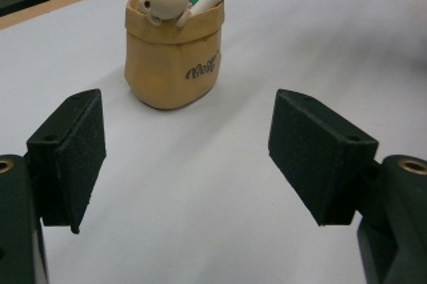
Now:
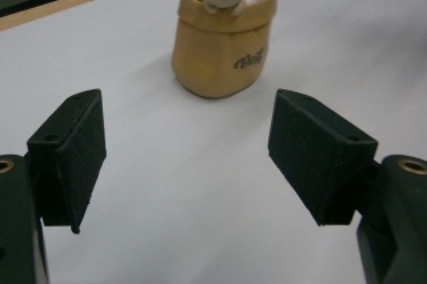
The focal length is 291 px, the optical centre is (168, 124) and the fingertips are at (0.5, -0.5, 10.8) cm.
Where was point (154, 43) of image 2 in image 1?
[109, 54]
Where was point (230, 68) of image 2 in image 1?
[181, 79]
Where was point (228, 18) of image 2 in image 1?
[173, 29]
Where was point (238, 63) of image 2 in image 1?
[189, 73]
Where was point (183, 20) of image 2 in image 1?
[130, 33]
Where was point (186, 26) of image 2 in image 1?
[133, 38]
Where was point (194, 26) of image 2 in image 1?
[141, 38]
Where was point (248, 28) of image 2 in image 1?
[196, 38]
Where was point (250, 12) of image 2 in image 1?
[195, 22]
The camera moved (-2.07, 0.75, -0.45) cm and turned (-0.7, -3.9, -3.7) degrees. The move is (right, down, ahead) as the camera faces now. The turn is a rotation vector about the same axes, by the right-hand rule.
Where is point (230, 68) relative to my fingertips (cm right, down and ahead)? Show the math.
Match in image 1: (181, 79)
Lens distortion: small
Corrected for the turn = (181, 79) rotated by (0.7, 3.9, 3.7) degrees = (204, 77)
Shift in x = 204 - 230 = -26 px
Pixels from centre = 204 - 168 = 36 px
Depth = (focal length * move right - pixels from centre * move ahead) / shift = (291 * (-2.07) - 36 * (-0.45)) / (-26) = (-602.37 - (-16.2)) / (-26) = -586.17 / (-26) = 22.5 cm
Right of the camera = (x - centre x) * depth / focal length = (230 - 168) * 22.5 / 291 = 4.8 cm
Down from the camera = (y - centre y) * depth / focal length = (68 - 124) * 22.5 / 291 = -4.3 cm
From the fingertips = (right, down, depth) - fingertips = (4.8, -4.3, 22.5) - (0.5, -0.5, 10.8) = (4.3, -3.8, 11.7) cm
Between the fingers? no
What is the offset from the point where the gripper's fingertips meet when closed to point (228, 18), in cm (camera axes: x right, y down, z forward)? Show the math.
Match in image 1: (173, 29)
Lens distortion: small
Corrected for the turn = (173, 29) rotated by (0.7, 3.9, 3.7) degrees = (199, 26)
Shift in x = 199 - 228 = -29 px
Pixels from centre = 199 - 168 = 31 px
Depth = (focal length * move right - pixels from centre * move ahead) / shift = (291 * (-2.07) - 31 * (-0.45)) / (-29) = (-602.37 - (-13.95)) / (-29) = -588.42 / (-29) = 20.3 cm
Right of the camera: about 4.3 cm
Down from the camera: about -7.5 cm
From the fingertips = (right, down, depth) - fingertips = (4.3, -7.5, 20.3) - (0.5, -0.5, 10.8) = (3.8, -7.0, 9.5) cm
Between the fingers? no
